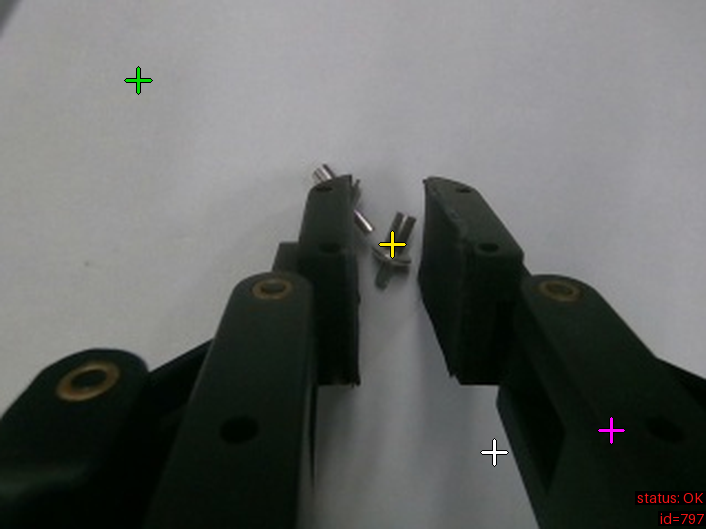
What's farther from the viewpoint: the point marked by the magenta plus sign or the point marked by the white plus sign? The point marked by the white plus sign
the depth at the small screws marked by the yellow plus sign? 11.1 cm
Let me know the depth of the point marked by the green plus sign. 10.8 cm
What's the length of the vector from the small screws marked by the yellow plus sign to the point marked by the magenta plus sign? 6.6 cm
